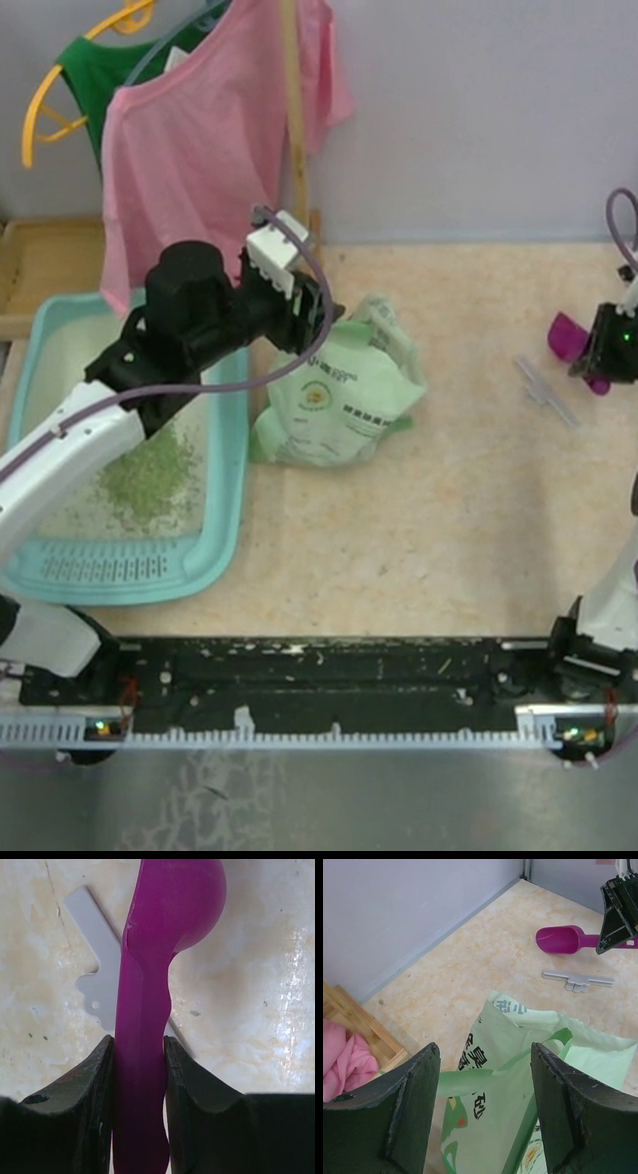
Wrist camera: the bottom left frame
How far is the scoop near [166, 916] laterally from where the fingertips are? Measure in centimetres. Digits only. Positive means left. -1.1
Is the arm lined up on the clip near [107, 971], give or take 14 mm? no
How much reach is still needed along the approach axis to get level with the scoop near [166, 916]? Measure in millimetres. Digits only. 40
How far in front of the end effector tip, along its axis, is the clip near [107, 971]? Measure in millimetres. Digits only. 73
